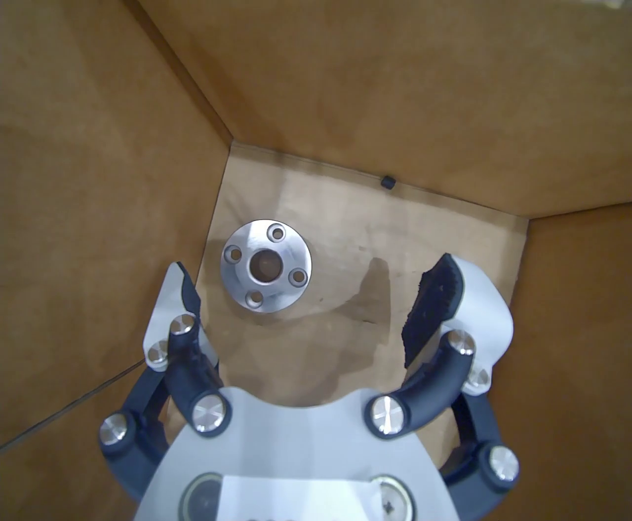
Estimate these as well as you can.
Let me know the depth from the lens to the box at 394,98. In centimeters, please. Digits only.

8.7

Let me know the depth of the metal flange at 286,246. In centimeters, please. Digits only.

15.6

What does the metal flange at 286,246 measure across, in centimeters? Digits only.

6.0

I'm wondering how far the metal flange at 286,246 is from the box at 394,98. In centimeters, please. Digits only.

10.0

